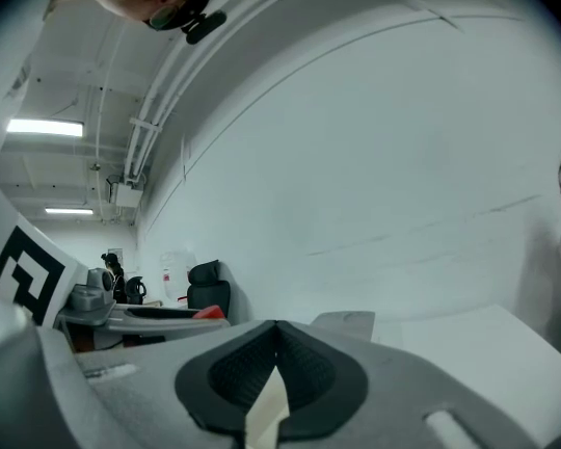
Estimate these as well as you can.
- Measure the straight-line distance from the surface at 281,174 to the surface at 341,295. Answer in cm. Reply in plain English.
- distance from the surface at 281,174 to the surface at 341,295 is roughly 63.7 centimetres
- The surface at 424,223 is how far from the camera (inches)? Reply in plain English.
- The estimated depth of the surface at 424,223 from the camera is 16.9 inches.
